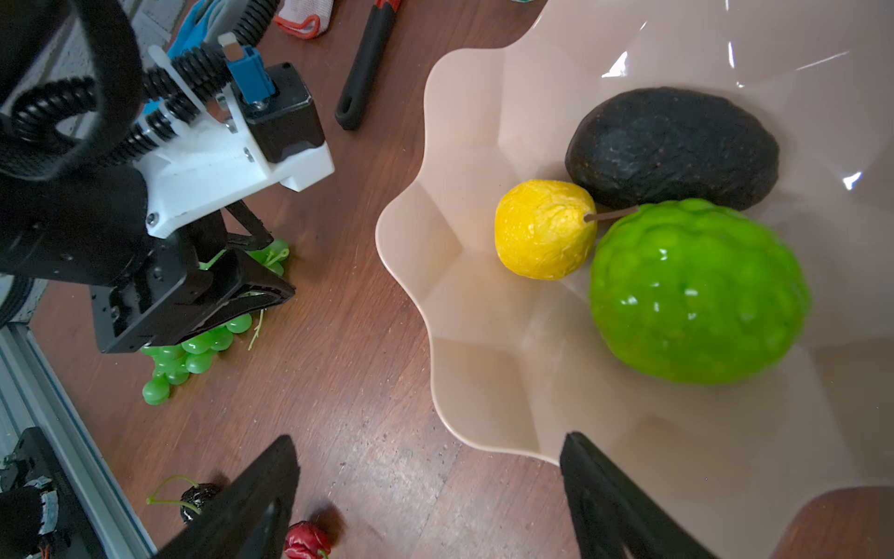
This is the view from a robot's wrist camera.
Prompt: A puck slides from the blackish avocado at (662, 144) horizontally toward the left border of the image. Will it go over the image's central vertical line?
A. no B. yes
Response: B

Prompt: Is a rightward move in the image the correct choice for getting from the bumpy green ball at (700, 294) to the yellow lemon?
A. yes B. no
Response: B

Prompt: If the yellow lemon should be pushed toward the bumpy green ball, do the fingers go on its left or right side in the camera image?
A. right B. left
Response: B

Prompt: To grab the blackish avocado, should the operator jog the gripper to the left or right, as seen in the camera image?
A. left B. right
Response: B

